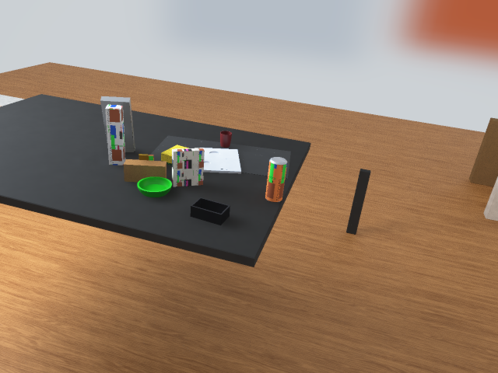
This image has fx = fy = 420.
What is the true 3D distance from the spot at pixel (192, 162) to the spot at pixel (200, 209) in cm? 21.2 centimeters
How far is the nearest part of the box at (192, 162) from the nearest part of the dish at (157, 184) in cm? 1.0 centimeters
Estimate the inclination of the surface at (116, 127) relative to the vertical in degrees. 0 degrees
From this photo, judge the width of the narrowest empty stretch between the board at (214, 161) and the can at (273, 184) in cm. 17.1 centimeters
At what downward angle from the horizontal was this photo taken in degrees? 27 degrees
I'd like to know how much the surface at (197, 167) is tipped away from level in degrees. 90 degrees
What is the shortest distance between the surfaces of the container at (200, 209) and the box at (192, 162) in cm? 14.2 centimeters
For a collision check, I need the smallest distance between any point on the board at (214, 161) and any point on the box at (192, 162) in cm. 7.7 centimeters
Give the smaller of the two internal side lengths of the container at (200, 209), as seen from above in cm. 5.0 centimeters
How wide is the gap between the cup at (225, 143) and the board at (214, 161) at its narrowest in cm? 3.1 centimeters
